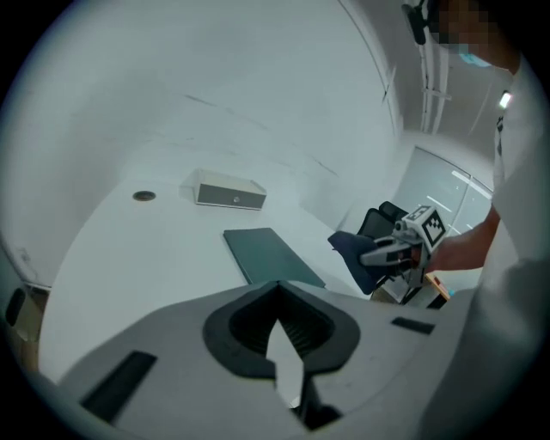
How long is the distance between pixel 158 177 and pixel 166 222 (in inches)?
9.13

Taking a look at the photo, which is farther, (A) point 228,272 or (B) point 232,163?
(B) point 232,163

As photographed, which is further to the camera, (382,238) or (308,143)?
(308,143)

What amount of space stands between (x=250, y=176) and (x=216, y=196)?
0.215m

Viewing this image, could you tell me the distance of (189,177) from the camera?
1.289ft

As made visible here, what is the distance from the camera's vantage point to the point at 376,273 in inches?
8.08

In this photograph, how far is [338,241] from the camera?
0.243m

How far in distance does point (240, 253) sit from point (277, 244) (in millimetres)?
106

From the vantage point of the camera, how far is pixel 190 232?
239mm

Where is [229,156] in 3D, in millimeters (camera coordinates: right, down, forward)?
(-170, -229, 436)

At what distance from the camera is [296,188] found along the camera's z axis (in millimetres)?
716

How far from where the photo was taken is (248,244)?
0.274 m

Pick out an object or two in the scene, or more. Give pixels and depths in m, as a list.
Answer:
- beige box (228, 192): 0.377 m
- dark teal notebook (271, 255): 0.272 m

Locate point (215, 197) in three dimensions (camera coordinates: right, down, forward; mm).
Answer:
(-179, -65, 362)

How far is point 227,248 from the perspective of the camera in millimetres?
247

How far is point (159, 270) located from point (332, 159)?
927mm

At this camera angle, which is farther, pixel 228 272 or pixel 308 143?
pixel 308 143

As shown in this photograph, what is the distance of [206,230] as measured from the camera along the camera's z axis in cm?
26.6
